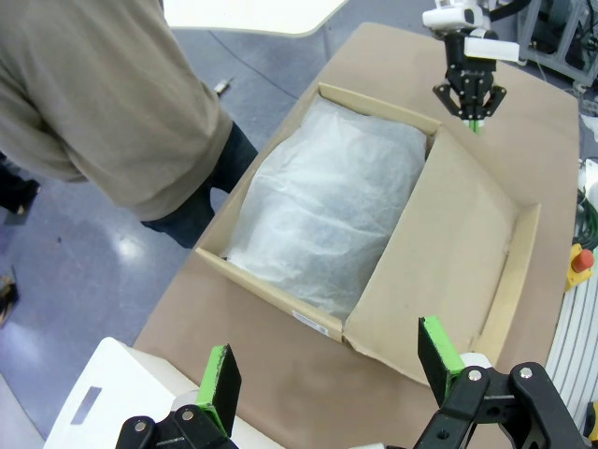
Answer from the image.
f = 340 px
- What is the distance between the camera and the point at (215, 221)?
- 45.1 cm from the camera.
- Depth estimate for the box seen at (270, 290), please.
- It's 38.2 cm away.
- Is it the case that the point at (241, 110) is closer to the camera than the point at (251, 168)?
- No.
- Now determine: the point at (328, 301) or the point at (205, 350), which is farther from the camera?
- I think the point at (205, 350).
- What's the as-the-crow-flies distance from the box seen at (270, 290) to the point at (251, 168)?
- My estimate is 18.7 cm.
